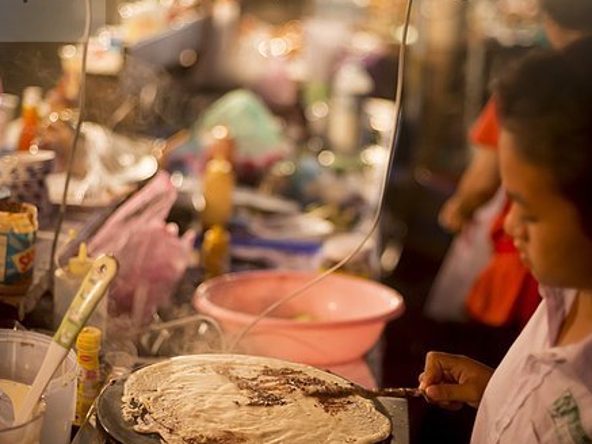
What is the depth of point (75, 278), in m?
2.246
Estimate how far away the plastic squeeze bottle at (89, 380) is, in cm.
201.2
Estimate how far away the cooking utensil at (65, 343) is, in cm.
151.8
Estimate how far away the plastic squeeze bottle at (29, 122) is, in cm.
334.8
